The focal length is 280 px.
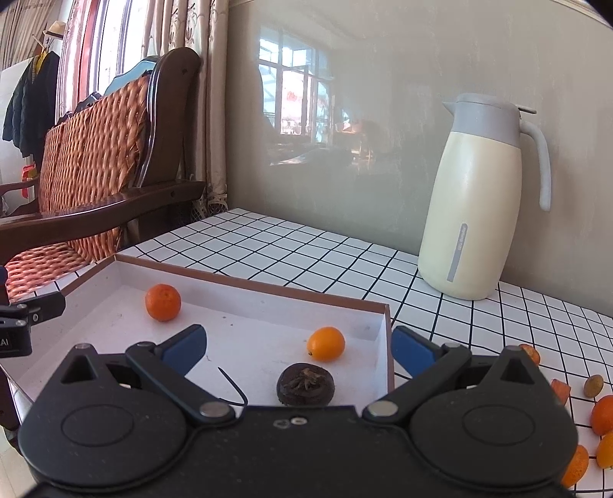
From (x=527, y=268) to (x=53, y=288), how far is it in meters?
0.788

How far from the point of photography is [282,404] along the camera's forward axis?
207 millimetres

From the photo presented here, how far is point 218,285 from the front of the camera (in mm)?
295

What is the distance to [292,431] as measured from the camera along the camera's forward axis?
0.168 ft

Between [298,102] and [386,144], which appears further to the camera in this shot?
[298,102]

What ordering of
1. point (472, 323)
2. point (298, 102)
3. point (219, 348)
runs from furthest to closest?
point (298, 102), point (472, 323), point (219, 348)

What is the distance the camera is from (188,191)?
2.023 feet

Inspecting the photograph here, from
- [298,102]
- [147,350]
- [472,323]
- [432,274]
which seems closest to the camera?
[147,350]

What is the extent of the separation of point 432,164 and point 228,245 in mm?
385

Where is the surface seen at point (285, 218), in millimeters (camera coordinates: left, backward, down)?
(32, -656, -98)

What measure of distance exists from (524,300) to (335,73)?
533 millimetres

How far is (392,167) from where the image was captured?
486 mm

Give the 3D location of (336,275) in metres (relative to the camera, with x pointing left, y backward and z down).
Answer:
(-0.054, -0.409, 0.020)

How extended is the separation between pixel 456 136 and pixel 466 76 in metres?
0.174

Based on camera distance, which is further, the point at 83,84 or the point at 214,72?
the point at 83,84

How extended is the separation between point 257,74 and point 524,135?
570mm

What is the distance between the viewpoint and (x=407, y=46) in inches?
14.92

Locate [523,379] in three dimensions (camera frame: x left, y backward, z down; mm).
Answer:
(-70, -63, 37)

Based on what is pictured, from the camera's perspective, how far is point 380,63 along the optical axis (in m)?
0.420

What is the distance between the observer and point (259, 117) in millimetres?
597

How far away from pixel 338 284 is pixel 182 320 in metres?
0.206

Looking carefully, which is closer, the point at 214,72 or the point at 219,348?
the point at 219,348

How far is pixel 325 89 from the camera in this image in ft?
1.628
